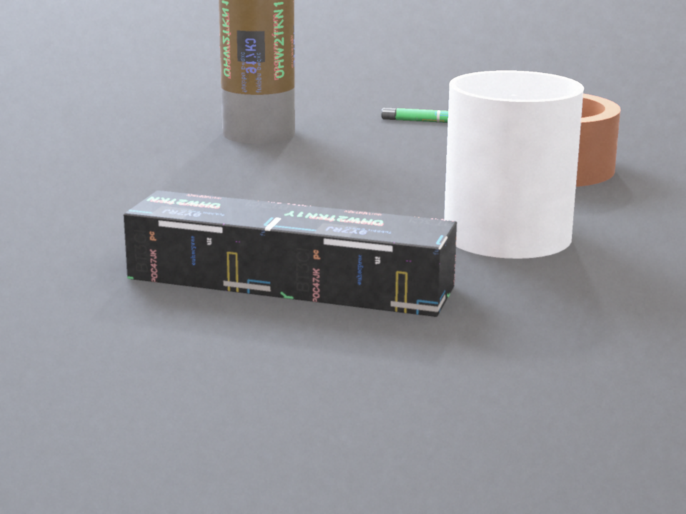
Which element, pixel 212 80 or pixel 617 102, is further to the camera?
pixel 212 80

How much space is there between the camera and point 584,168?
0.882 meters

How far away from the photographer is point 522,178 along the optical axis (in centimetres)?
73.2

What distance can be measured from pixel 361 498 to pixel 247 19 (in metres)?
0.541

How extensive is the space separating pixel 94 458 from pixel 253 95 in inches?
19.57

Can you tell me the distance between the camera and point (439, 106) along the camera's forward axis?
3.628 feet

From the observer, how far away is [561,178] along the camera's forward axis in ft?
2.436

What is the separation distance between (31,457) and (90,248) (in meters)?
0.254

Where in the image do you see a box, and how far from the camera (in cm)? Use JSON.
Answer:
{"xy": [293, 251], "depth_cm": 67.7}

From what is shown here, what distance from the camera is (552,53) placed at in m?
1.324

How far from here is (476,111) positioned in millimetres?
728

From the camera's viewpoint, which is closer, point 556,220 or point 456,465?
point 456,465

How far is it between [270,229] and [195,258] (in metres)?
0.050

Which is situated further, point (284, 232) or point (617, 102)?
point (617, 102)

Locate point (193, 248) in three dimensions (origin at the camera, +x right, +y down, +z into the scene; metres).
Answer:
(-0.085, -0.005, 0.695)

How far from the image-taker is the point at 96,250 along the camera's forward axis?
75.9 cm

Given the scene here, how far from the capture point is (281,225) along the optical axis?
68.3 centimetres

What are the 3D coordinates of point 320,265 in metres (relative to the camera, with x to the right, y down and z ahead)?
(-0.012, 0.005, 0.675)
